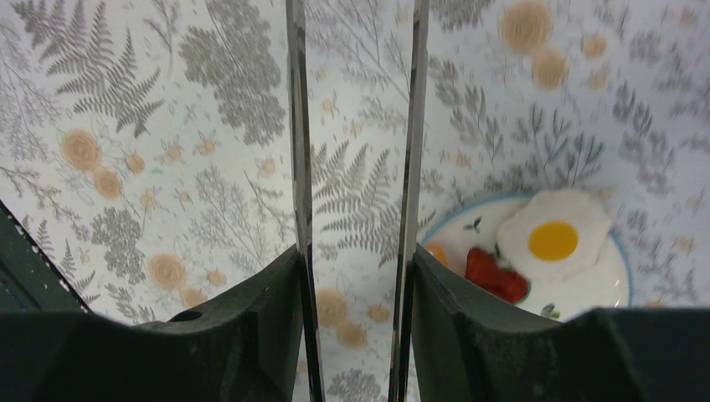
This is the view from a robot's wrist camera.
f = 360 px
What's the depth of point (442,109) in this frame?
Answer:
~12.4 inches
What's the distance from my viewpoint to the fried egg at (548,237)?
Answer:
~12.2 inches
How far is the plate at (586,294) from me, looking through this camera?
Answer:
~13.1 inches
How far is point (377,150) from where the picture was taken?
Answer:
~13.0 inches
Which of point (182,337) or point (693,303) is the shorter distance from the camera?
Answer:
Point (182,337)
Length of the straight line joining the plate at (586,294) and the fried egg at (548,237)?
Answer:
~3.0 inches
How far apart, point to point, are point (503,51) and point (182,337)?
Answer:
~12.9 inches
